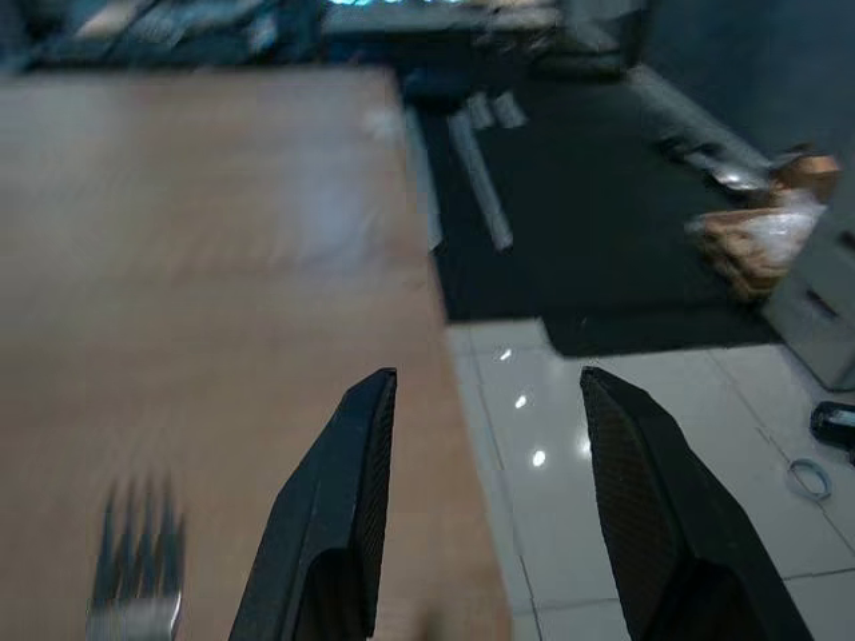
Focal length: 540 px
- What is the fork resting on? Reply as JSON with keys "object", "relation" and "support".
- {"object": "fork", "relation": "on", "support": "table"}
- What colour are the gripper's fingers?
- Black
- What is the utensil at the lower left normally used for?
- Picking up food to eat
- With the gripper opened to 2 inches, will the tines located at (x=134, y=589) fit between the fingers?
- yes
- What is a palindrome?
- A palindrome is a word or phrase that reads the same forwards and backwards.
